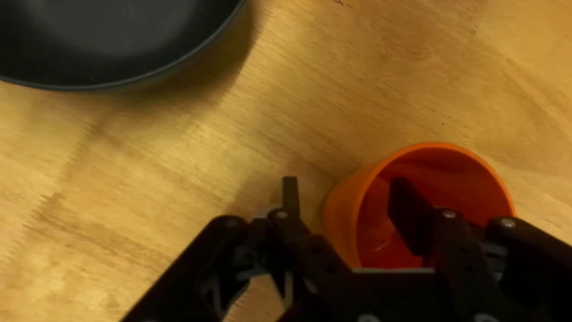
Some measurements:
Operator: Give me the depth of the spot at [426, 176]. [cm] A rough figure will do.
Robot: 19 centimeters
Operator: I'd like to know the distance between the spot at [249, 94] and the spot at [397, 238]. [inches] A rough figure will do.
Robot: 6 inches
